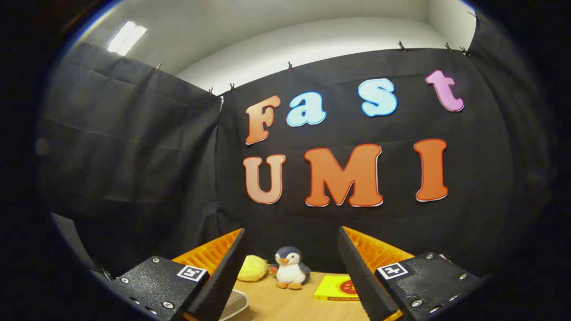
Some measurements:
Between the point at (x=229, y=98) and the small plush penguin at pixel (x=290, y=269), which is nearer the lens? The small plush penguin at pixel (x=290, y=269) is nearer.
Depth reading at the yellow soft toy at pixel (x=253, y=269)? 0.558 metres from the camera.
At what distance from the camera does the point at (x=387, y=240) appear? Depth: 0.586 metres.
